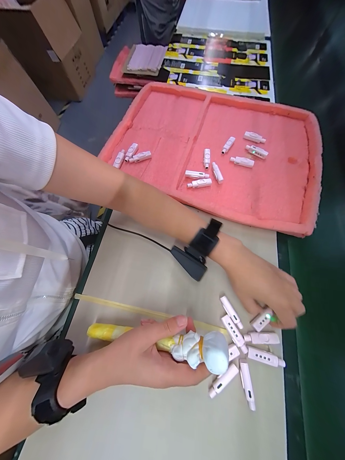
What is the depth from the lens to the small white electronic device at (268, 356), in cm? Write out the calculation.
Edges: (248, 351), (285, 364)
True span across the line of sight ~ 6.5 cm
Span in pixels = sqrt((285 - 248)**2 + (364 - 351)**2) = 39 px
Focal length ~ 150 px
Depth = focal length * true span / span in pixels = 150 * 6.5 / 39 = 25.0 cm
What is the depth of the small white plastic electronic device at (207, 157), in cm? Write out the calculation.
Edges: (206, 148), (206, 169)
True span across the line of sight ~ 5.3 cm
Span in pixels = 169 - 148 = 21 px
Depth = focal length * true span / span in pixels = 150 * 5.3 / 21 = 37.9 cm
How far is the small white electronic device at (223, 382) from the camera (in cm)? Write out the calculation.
Edges: (236, 366), (209, 395)
True span across the line of sight ~ 6.1 cm
Span in pixels = sqrt((236 - 209)**2 + (395 - 366)**2) = 40 px
Depth = focal length * true span / span in pixels = 150 * 6.1 / 40 = 22.9 cm
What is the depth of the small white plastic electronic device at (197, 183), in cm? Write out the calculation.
Edges: (186, 185), (212, 181)
True span across the line of sight ~ 6.0 cm
Span in pixels = sqrt((212 - 186)**2 + (185 - 181)**2) = 26 px
Depth = focal length * true span / span in pixels = 150 * 6.0 / 26 = 34.6 cm
